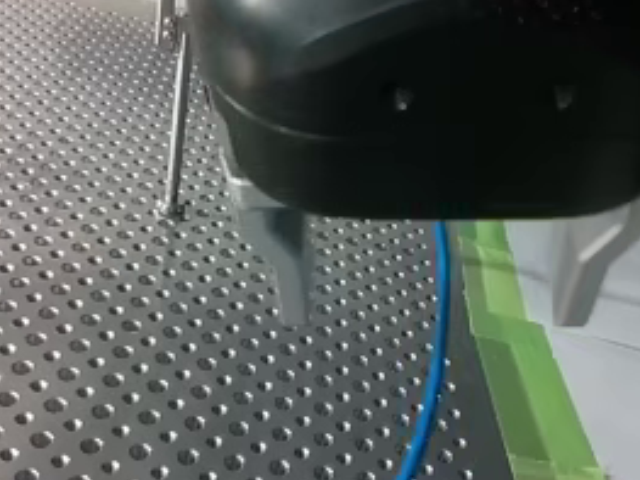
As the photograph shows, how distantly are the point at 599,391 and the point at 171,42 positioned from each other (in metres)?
0.32

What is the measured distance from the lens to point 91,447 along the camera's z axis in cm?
32.3

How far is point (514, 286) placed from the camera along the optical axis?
49.7cm

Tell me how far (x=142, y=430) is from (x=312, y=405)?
0.08 metres

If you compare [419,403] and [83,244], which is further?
[83,244]

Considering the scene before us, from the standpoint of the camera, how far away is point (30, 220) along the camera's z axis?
1.457 feet

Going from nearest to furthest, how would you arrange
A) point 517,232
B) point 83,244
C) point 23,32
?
point 83,244, point 517,232, point 23,32

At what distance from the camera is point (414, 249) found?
50.8 centimetres

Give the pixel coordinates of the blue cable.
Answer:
[424, 434]

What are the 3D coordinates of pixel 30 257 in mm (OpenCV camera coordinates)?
(-157, 10, 417)

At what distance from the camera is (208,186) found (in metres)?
0.53

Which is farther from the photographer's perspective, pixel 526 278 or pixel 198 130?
pixel 198 130

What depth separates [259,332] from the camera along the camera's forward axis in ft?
1.32

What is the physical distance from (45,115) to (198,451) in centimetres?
32.3

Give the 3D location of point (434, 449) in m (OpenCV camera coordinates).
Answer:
(0.056, 0.103, 0.355)

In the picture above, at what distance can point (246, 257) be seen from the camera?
459mm

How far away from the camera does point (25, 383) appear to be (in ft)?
1.12

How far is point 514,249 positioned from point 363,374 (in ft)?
0.67
